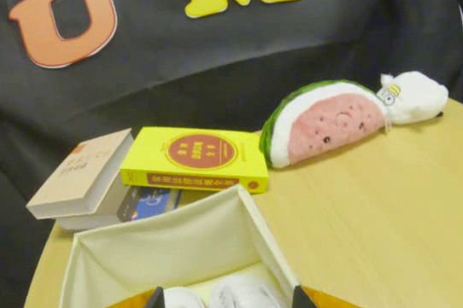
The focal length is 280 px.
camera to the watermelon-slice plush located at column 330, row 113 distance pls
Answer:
roughly 19.5 inches
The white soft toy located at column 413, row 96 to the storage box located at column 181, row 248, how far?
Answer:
roughly 23.8 inches
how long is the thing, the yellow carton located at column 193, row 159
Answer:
roughly 10.2 inches
